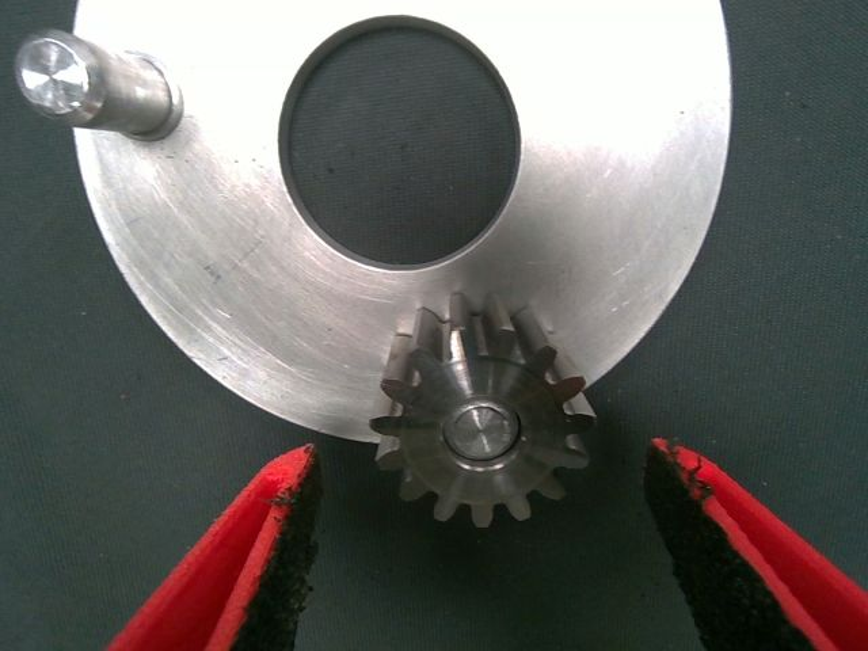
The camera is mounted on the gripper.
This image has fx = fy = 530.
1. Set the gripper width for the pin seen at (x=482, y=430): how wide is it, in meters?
0.014 meters
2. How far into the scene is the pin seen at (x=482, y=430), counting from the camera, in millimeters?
98 millimeters
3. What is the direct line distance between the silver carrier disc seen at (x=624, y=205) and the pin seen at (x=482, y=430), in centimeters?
5.7 centimeters
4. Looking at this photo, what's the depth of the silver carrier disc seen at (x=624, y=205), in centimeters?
11.1 centimeters
